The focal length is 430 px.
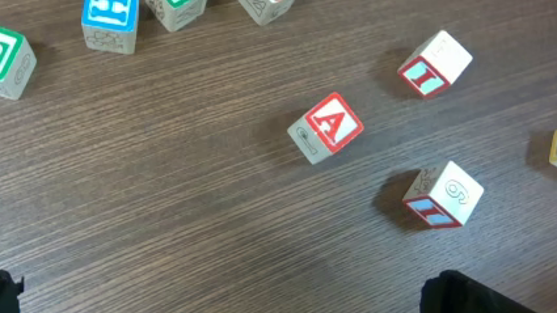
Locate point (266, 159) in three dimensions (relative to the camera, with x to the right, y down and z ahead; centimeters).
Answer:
(-0.8, 0.2, 27.4)

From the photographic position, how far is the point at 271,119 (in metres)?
0.28

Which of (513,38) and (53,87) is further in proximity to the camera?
(513,38)

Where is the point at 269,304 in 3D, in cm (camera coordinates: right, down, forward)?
(-0.6, 8.7, 25.4)

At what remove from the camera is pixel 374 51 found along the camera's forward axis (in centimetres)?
31.9

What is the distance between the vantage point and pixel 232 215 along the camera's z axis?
0.26 metres

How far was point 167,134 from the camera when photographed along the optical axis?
258 mm

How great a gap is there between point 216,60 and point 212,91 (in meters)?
0.02

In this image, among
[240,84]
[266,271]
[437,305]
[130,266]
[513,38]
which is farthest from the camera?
[513,38]

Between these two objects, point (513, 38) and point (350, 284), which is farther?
point (513, 38)

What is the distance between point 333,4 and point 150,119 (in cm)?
16.2

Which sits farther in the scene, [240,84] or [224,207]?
[240,84]

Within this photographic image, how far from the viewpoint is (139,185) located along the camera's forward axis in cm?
24.6

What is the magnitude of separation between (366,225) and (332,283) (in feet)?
0.14

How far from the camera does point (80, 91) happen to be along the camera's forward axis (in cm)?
24.7

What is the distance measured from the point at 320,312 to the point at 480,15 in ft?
0.88

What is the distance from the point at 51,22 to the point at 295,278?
0.22 meters

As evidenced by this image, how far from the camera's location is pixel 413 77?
0.31 metres

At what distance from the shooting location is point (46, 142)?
235 mm

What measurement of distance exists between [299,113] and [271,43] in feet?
0.17

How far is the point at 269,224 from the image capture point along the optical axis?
0.27m

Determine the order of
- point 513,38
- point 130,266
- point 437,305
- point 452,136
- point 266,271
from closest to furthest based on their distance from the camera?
point 437,305 → point 130,266 → point 266,271 → point 452,136 → point 513,38

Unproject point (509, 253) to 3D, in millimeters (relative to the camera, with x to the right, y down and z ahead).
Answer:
(157, 66, 313)
